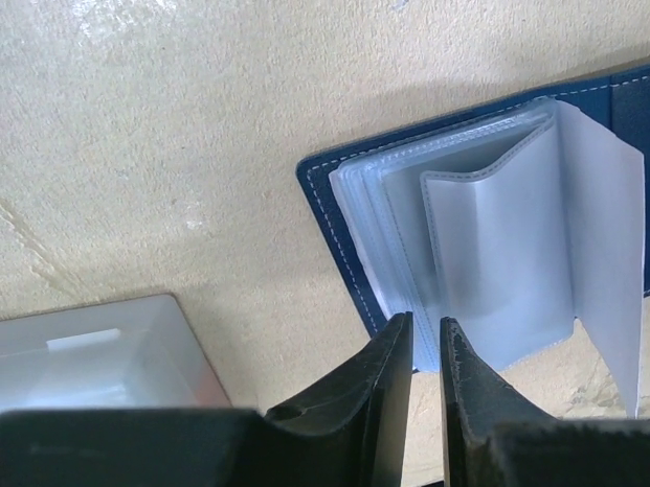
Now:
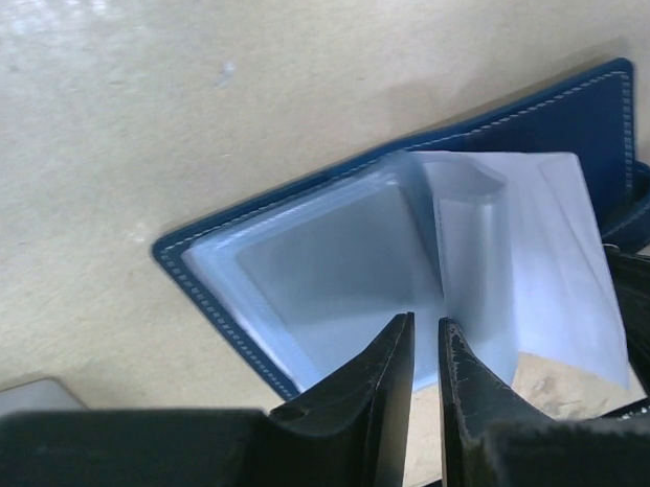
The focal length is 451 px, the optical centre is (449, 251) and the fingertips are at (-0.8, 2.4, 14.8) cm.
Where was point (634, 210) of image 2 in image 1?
out of view
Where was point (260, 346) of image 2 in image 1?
[372, 285]
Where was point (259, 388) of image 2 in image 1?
[354, 334]
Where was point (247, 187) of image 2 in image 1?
[396, 117]
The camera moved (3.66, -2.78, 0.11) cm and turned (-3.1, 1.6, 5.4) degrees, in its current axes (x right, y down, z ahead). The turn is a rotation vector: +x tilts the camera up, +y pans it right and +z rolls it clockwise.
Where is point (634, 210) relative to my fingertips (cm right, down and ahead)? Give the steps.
In image 1: out of view, so can't triangulate
Depth by eye: about 17.0 cm
Right of the camera = (x - centre x) * depth / focal length = (634 - 449) * 17.0 / 451 = 7.0 cm
Down from the camera = (y - centre y) * depth / focal length = (210 - 251) * 17.0 / 451 = -1.5 cm
From the fingertips = (right, down, depth) - fingertips = (7.0, -1.5, 17.0) - (-0.8, 2.4, 14.8) = (7.8, -3.9, 2.2) cm
Between the fingers? no
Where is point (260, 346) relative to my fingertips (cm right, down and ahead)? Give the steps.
In image 1: (372, 285)
Lens distortion: small
Corrected for the turn = (372, 285) rotated by (3.1, -1.6, -5.4) degrees = (362, 268)
Parallax in x = 362 - 260 = 102 px
Pixels from centre = 362 - 449 = -87 px
Depth = (focal length * move right - pixels from centre * move ahead) / parallax = (451 * 3.66 - (-87) * 0.11) / 102 = (1650.66 - (-9.57)) / 102 = 1660.23 / 102 = 16.3 cm
Right of the camera = (x - centre x) * depth / focal length = (260 - 449) * 16.3 / 451 = -6.8 cm
Down from the camera = (y - centre y) * depth / focal length = (346 - 251) * 16.3 / 451 = 3.4 cm
From the fingertips = (right, down, depth) - fingertips = (-6.8, 3.4, 16.3) - (-0.8, 2.4, 14.8) = (-6.0, 1.0, 1.5) cm
Between the fingers? no
